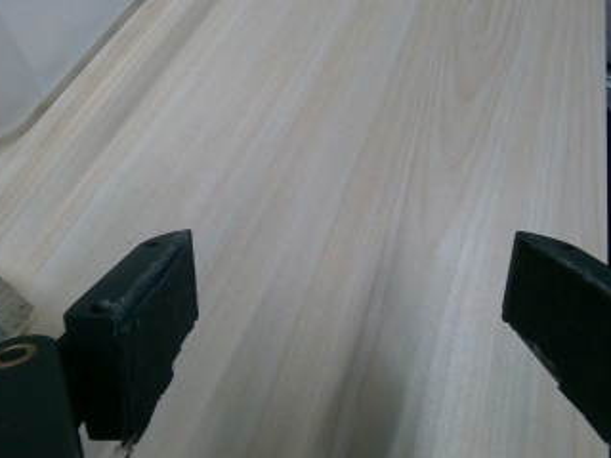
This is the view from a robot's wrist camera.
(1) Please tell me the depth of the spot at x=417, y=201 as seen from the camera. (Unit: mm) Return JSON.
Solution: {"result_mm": 164}
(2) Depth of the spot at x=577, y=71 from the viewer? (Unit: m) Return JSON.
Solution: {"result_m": 0.212}
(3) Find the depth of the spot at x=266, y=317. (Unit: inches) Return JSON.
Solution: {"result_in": 5.4}
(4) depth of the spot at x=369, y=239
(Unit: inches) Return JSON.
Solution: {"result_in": 6.1}
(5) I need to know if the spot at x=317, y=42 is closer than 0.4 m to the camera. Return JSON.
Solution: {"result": true}
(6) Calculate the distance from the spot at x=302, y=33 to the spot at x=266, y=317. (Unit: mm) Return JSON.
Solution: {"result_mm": 140}
